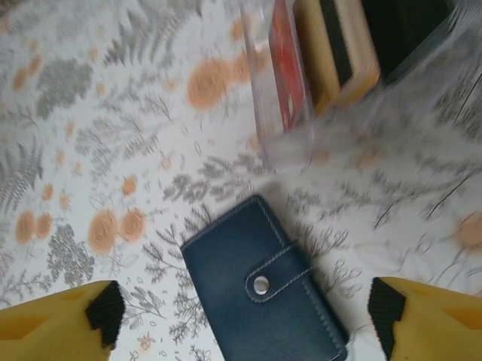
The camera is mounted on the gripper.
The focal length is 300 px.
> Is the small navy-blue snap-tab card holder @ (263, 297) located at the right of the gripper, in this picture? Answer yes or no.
yes
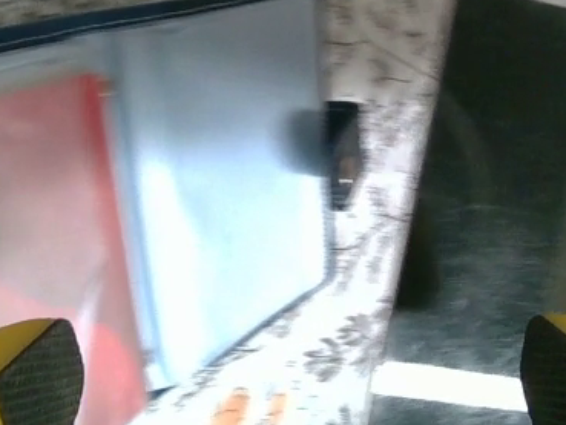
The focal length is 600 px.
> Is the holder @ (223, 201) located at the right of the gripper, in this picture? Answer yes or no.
no
